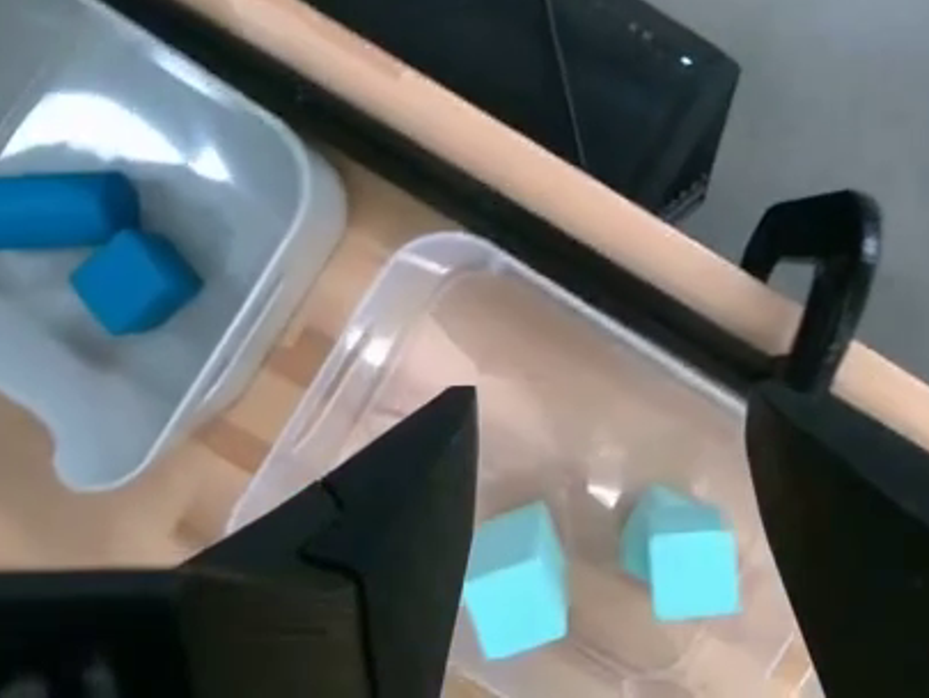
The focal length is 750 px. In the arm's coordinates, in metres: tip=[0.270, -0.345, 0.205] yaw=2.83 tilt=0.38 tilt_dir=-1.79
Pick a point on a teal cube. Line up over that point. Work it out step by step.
Teal cube: pixel (677, 540)
Where the gripper would land: (595, 338)
Offset right in the image ≈ 0.028 m
Offset up in the image ≈ -0.067 m
Image right, in the arm's axes = (cos(yaw), sin(yaw)) = (cos(2.83), sin(2.83)) = (-0.952, 0.307)
Image up, in the arm's axes = (-sin(yaw), cos(yaw)) = (-0.307, -0.952)
Move = offset right * image right + offset up * image up = 0.028 * (-0.952, 0.307) + (-0.067) * (-0.307, -0.952) = (-0.006, 0.072) m
Target = tip + move = (0.270, -0.345) + (-0.006, 0.072) = (0.264, -0.273) m
Length of the move = sqrt((-0.006)^2 + 0.072^2) = 0.072 m
Lined up before moving (within 0.02 m)? 0.072 >= 0.02, so no
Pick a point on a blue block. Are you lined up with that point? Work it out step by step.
Blue block: pixel (514, 593)
Where the gripper would land: (595, 338)
Offset right in the image ≈ -0.029 m
Offset up in the image ≈ -0.086 m
Image right, in the arm's axes = (cos(yaw), sin(yaw)) = (cos(2.83), sin(2.83)) = (-0.952, 0.307)
Image up, in the arm's axes = (-sin(yaw), cos(yaw)) = (-0.307, -0.952)
Move = offset right * image right + offset up * image up = -0.029 * (-0.952, 0.307) + (-0.086) * (-0.307, -0.952) = (0.054, 0.073) m
Target = tip + move = (0.270, -0.345) + (0.054, 0.073) = (0.324, -0.272) m
Length of the move = sqrt(0.054^2 + 0.073^2) = 0.091 m
Lined up (within 0.02 m)? 0.091 >= 0.02, so no
